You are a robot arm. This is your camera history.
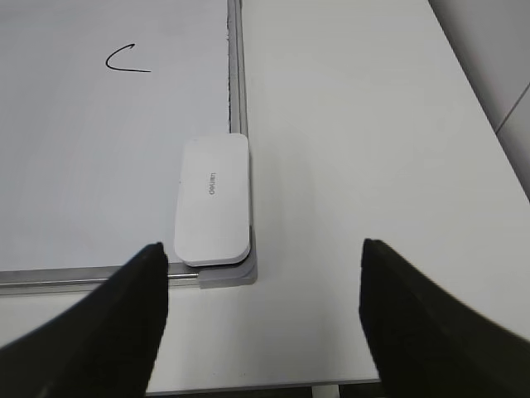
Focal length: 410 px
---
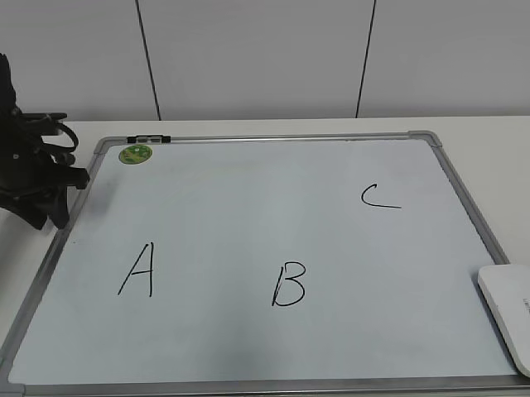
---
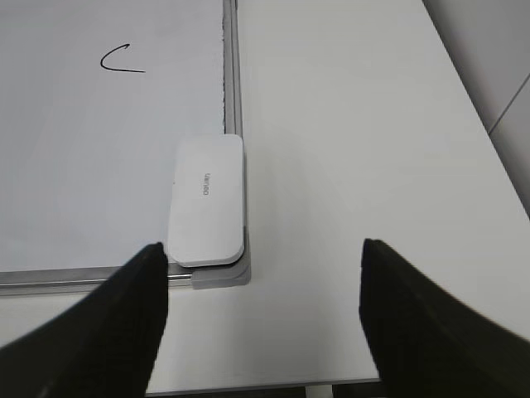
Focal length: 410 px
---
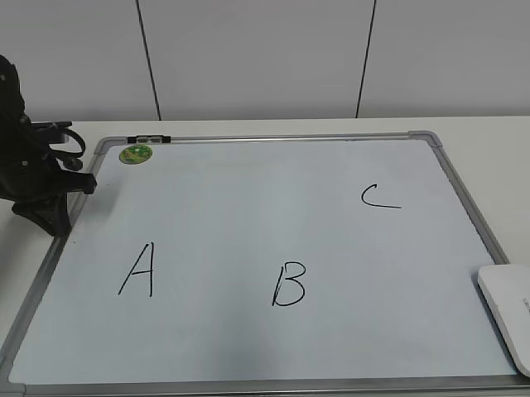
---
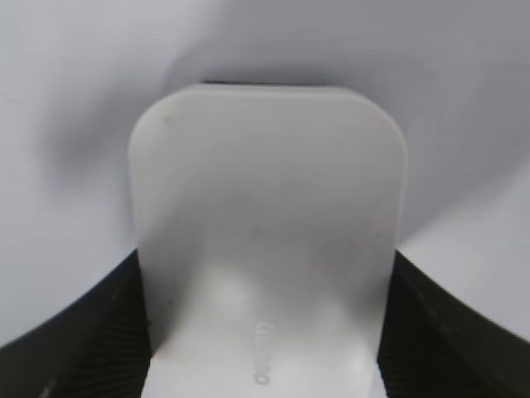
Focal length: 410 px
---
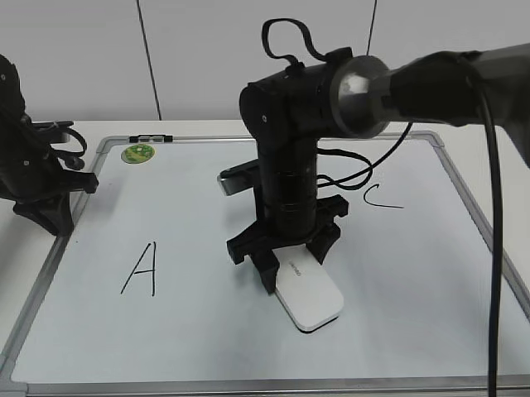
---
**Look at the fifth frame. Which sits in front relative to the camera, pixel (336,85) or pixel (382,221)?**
Pixel (382,221).

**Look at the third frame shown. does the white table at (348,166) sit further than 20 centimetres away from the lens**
Yes.

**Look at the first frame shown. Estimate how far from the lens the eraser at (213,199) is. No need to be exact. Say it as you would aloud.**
Thirty-three centimetres.

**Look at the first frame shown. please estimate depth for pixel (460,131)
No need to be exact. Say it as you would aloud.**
Forty-four centimetres.

